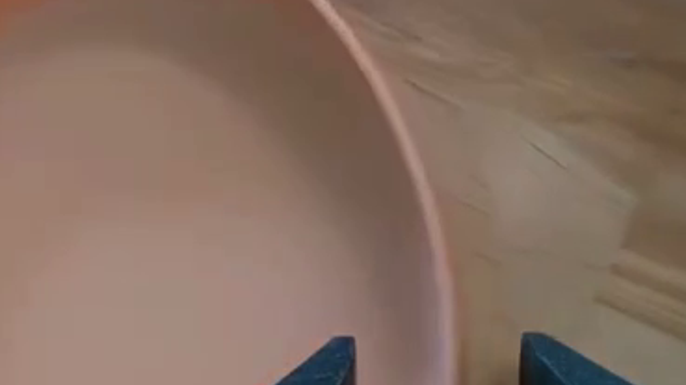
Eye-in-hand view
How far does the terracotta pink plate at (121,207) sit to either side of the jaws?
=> left 7.9 cm
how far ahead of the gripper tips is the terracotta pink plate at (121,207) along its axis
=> roughly 5.5 cm
